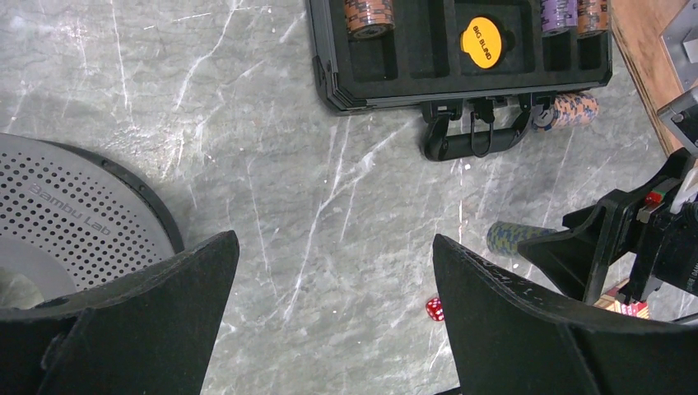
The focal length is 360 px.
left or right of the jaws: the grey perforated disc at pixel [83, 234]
Left.

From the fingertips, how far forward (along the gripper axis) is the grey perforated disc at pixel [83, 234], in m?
Around 0.031 meters.

